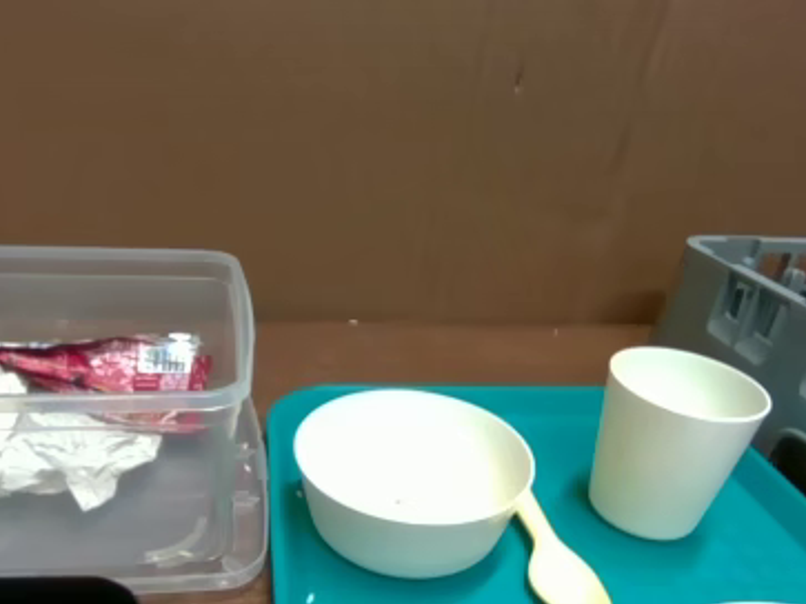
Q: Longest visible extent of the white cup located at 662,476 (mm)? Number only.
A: 99
